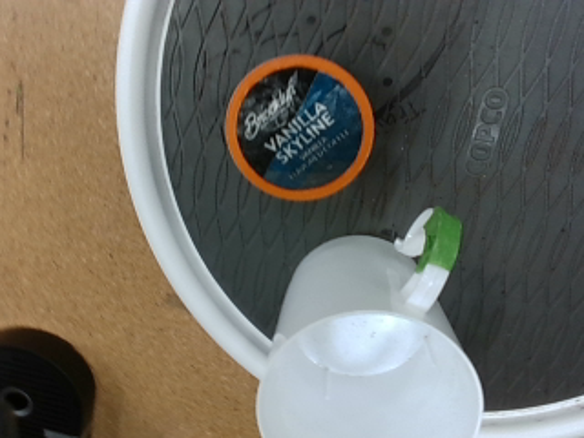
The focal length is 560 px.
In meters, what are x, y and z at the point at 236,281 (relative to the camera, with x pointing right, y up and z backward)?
(-0.030, -0.030, -0.260)

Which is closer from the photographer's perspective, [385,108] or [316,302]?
[316,302]

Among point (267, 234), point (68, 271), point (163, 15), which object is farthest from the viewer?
point (68, 271)

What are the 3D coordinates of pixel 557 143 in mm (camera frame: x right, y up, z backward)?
(105, 31, -230)

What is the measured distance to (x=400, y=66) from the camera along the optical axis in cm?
22.4

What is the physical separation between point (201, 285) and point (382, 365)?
0.090 meters

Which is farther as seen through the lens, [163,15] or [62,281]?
[62,281]

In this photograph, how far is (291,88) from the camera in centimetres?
18.7

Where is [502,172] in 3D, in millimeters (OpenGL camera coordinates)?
(85, 19, -236)

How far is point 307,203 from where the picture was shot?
246 mm

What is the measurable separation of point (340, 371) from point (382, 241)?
63mm

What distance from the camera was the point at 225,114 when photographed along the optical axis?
23.5 centimetres

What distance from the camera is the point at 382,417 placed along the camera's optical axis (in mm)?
228

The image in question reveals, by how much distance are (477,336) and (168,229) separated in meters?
0.150

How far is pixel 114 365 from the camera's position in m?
0.498

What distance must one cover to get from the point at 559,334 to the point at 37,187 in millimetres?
383

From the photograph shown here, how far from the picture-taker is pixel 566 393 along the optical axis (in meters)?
0.266

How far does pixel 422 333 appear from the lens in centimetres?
24.7

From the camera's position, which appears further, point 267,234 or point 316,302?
point 267,234

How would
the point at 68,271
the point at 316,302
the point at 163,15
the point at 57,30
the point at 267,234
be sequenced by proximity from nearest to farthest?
the point at 316,302
the point at 163,15
the point at 267,234
the point at 57,30
the point at 68,271

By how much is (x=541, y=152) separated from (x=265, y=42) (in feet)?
0.398

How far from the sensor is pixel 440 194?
24.1 centimetres

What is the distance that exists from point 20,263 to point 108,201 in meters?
0.099
